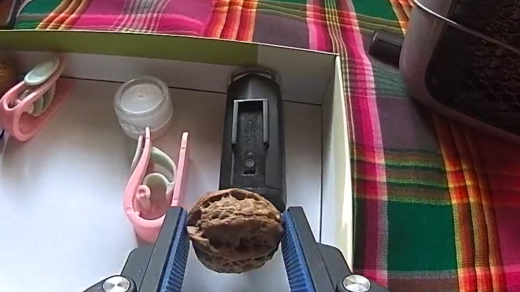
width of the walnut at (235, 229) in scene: 2.9 cm.
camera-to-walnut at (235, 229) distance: 10.5 cm.
